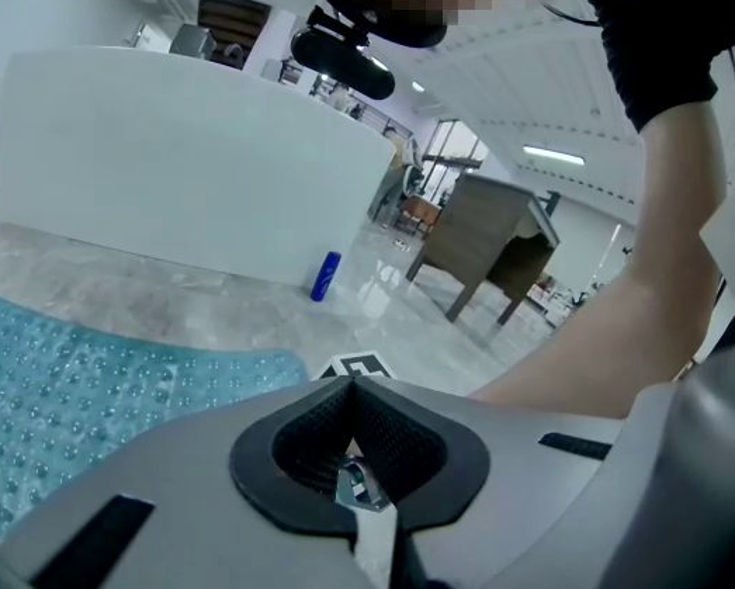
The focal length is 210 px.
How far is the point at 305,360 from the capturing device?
0.458m

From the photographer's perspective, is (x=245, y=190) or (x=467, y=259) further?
(x=467, y=259)

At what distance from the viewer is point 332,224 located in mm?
632

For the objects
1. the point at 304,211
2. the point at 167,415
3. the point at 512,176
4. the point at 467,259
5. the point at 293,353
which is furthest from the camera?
the point at 512,176

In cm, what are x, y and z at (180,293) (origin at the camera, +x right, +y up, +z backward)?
(-43.7, -0.7, -39.4)

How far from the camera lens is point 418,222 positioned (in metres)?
4.017

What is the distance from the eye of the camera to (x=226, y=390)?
1.007ft

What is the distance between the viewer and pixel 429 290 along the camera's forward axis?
1355mm

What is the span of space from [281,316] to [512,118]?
484.4 centimetres

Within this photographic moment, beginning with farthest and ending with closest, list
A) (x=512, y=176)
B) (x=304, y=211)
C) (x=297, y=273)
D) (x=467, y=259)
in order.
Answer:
(x=512, y=176)
(x=467, y=259)
(x=297, y=273)
(x=304, y=211)

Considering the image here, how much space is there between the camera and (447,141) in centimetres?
478.7

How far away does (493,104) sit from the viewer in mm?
2654

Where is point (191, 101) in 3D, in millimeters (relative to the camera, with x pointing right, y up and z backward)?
(-403, 445, -278)

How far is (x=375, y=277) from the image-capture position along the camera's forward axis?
3.579 ft

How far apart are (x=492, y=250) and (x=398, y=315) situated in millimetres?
551

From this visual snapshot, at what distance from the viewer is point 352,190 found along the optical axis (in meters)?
0.590

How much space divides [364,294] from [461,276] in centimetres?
53.4

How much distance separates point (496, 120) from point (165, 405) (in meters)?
5.326

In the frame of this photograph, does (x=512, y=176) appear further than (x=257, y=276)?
Yes

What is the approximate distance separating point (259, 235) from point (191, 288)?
0.247 metres

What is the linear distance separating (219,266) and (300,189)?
0.344 m

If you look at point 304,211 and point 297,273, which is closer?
point 304,211

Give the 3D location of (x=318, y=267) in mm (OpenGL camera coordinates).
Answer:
(-167, 90, -704)
